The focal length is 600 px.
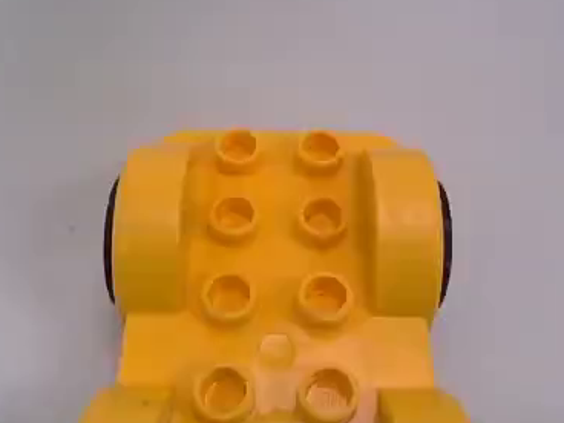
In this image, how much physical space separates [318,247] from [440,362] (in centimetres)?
3.7

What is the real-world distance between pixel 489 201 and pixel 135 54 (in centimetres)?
10.3

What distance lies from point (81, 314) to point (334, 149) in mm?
62

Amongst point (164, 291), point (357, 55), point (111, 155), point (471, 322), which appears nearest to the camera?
point (164, 291)

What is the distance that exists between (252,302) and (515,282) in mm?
65

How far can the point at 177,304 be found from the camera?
0.334 feet

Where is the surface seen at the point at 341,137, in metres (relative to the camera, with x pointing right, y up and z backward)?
(0.012, 0.015, -0.120)

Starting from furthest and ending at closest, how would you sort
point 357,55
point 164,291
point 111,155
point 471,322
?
point 357,55
point 111,155
point 471,322
point 164,291

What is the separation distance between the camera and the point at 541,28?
7.04 inches

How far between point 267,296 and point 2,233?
0.226ft

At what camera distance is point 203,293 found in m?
0.101

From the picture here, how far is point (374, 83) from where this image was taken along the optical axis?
0.164 meters

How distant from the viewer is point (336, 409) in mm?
91

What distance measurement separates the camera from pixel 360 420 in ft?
0.303

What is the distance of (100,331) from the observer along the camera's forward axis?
0.402ft

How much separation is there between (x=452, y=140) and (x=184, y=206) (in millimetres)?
80

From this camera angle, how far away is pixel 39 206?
13.9 centimetres

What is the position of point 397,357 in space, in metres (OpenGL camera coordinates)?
(0.019, -0.024, -0.099)

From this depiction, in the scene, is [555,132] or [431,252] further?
[555,132]

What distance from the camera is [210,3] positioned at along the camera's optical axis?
18.1 centimetres

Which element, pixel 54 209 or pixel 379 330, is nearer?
pixel 379 330

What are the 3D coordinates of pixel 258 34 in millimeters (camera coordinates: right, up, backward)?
(-7, 51, -174)

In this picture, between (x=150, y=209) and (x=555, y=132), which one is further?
(x=555, y=132)
